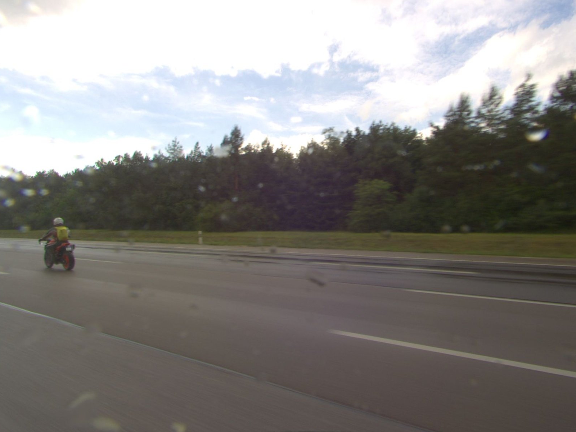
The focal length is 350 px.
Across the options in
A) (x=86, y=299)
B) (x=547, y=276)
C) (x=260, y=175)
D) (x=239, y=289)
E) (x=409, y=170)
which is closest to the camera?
(x=86, y=299)

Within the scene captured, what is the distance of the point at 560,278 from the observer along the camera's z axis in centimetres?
936

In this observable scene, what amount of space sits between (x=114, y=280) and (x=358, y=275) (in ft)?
22.1

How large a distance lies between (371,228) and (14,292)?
27847 millimetres

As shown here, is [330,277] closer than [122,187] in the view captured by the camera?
Yes

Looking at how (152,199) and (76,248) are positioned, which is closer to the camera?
(76,248)

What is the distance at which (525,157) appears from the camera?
2637cm

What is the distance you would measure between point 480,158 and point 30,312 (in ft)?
94.4

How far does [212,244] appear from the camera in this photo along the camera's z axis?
89.4ft

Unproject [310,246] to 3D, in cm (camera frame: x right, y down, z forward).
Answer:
(150, 192, 2320)

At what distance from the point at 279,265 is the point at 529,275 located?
314 inches

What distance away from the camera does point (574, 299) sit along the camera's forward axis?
678 cm

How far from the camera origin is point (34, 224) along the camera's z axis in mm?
63386

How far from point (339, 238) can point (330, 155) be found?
45.8 ft

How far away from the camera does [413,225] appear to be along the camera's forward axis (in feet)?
96.6

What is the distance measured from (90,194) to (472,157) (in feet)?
182

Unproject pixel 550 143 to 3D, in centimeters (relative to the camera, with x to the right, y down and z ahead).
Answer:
(1712, -454, 2220)

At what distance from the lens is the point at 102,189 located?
184 ft

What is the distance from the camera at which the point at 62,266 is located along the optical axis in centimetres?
1276

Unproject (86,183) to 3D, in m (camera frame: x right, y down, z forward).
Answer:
(-33.87, -5.21, 61.78)

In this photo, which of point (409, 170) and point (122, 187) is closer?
point (409, 170)

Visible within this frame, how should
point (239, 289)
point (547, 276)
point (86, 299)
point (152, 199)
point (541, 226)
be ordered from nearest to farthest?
point (86, 299) < point (239, 289) < point (547, 276) < point (541, 226) < point (152, 199)

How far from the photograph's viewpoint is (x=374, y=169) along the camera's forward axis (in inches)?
1436
